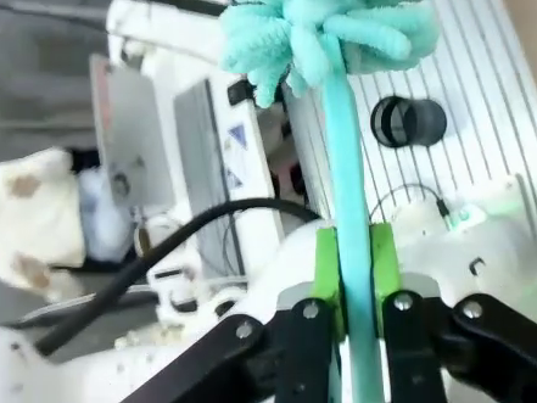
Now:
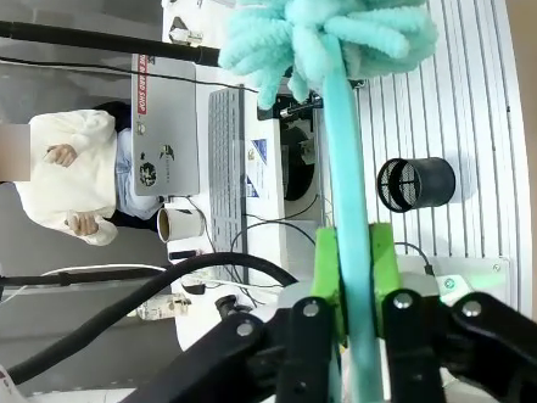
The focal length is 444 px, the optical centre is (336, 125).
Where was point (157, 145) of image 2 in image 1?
[127, 155]
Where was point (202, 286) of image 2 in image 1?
[194, 302]
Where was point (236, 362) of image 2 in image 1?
on the gripper
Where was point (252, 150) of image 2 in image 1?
[229, 139]
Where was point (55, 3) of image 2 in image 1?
out of view
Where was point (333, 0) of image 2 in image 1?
moved
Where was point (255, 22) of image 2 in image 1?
moved
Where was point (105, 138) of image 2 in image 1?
[61, 182]
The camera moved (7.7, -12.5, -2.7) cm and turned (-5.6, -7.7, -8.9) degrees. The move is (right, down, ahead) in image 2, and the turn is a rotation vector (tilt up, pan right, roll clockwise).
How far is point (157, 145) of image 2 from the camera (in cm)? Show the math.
In image 1: (127, 155)
Lens distortion: too large to triangulate
Depth ≈ 89.8 cm
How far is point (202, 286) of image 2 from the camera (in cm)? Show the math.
In image 1: (194, 302)
Lens distortion: too large to triangulate
Depth ≈ 93.5 cm
